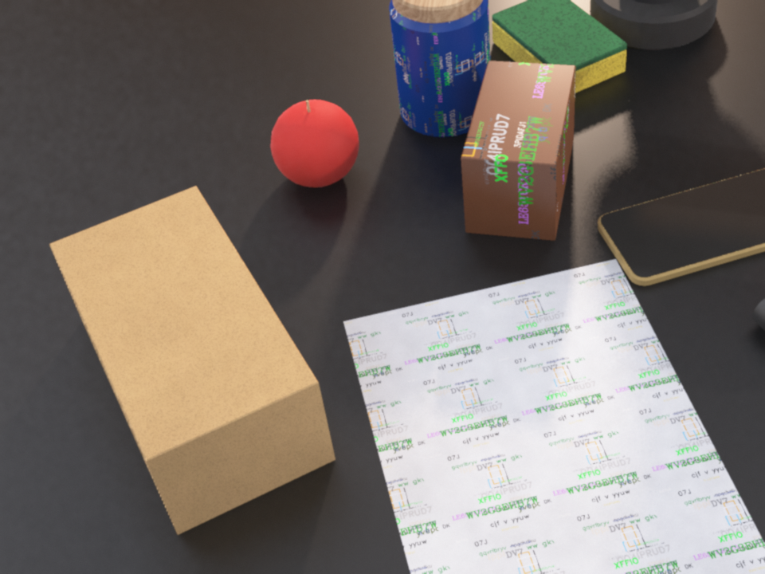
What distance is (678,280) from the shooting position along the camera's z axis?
839 millimetres

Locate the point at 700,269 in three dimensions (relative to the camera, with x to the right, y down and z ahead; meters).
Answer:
(0.234, -0.013, 0.841)

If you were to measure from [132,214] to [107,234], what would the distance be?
25 mm

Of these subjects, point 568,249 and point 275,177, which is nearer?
point 568,249

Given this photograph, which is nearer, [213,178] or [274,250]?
[274,250]

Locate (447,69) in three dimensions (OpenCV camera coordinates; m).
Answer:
(0.052, -0.174, 0.920)

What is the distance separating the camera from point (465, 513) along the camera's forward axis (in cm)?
72.1

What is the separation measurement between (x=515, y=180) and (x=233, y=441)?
0.294 meters

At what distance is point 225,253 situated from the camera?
2.574 feet

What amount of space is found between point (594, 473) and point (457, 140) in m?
0.350

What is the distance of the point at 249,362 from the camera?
71.5cm

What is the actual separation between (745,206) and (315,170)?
33.4 centimetres

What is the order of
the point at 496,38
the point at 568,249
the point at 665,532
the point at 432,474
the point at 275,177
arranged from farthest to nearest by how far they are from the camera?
the point at 496,38
the point at 275,177
the point at 568,249
the point at 432,474
the point at 665,532

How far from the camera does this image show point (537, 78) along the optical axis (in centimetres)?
89.5

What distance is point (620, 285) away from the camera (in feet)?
2.758

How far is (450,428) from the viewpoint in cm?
76.7

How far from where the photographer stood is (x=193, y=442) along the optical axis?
68.0cm
